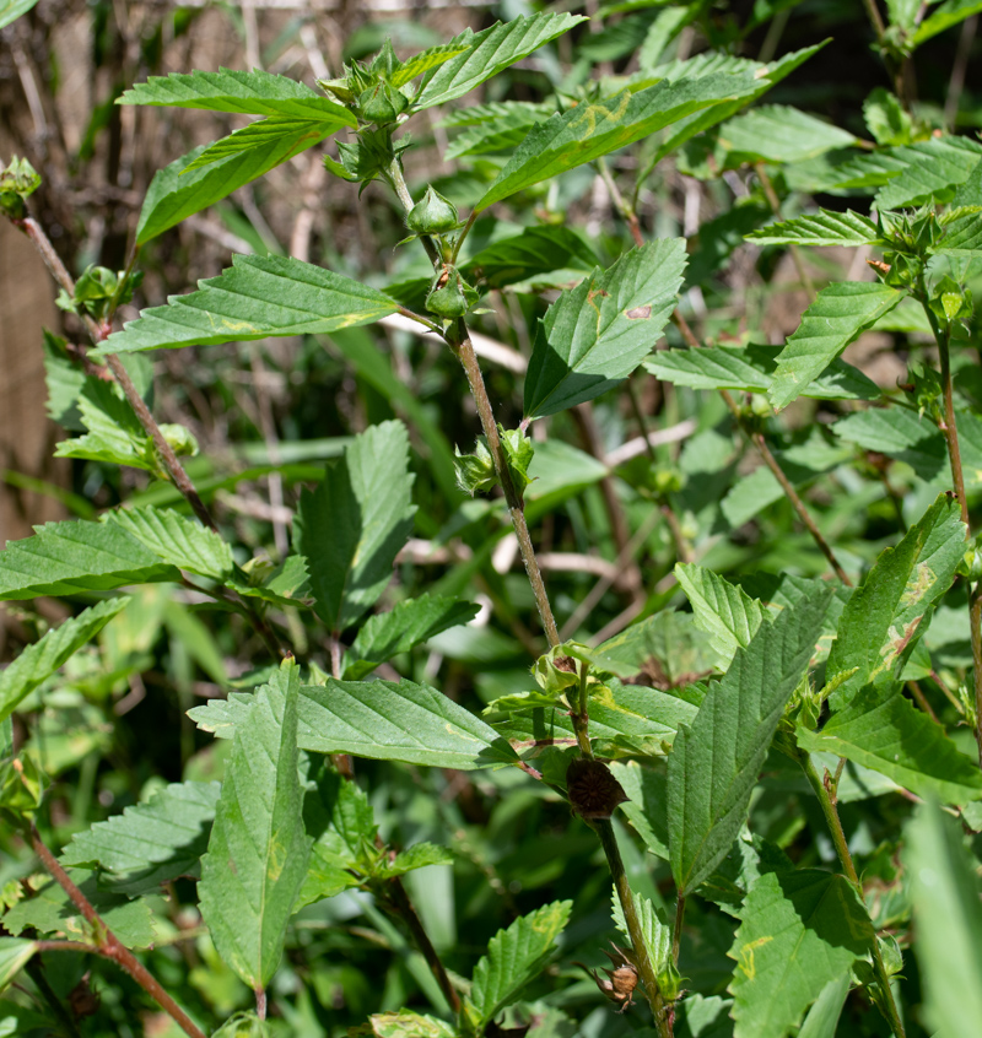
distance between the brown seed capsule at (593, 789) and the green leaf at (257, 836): 4.7 cm
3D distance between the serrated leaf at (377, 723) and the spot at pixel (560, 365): 6.0 cm
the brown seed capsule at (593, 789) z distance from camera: 19.6 cm
